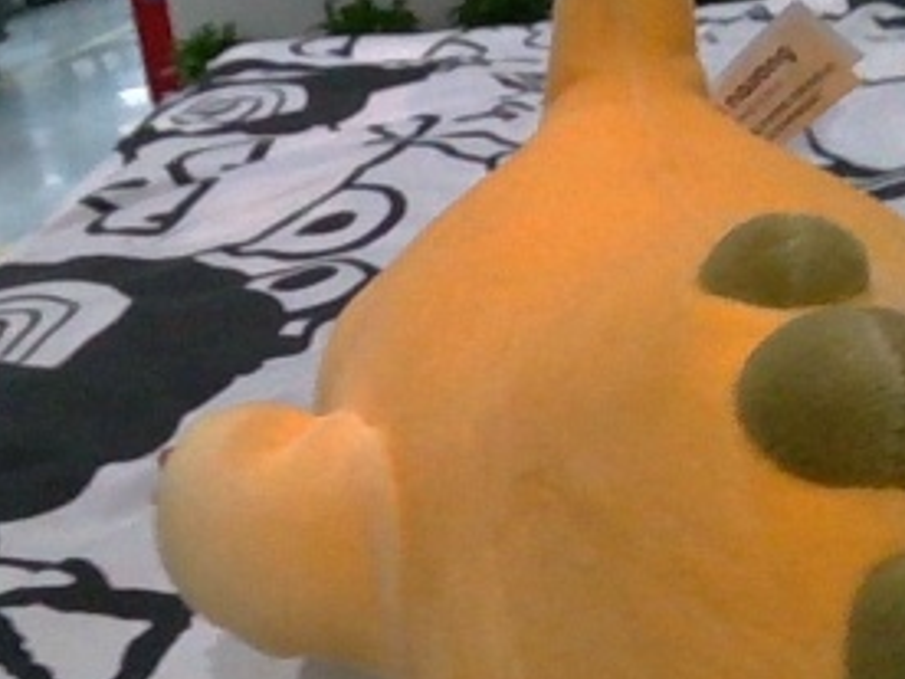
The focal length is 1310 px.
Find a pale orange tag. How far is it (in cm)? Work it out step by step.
Position in the image: (788, 73)
Opposite edges: (752, 41), (824, 112)
Span in the image = sqrt((824 - 752)**2 + (112 - 41)**2) = 101 px
Actual span ~ 2.3 cm
Depth = focal length * actual span / span in the image = 1310 * 2.3 / 101 = 29.8 cm
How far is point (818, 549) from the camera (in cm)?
12.2
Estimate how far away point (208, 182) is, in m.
0.849
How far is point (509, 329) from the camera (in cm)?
19.1
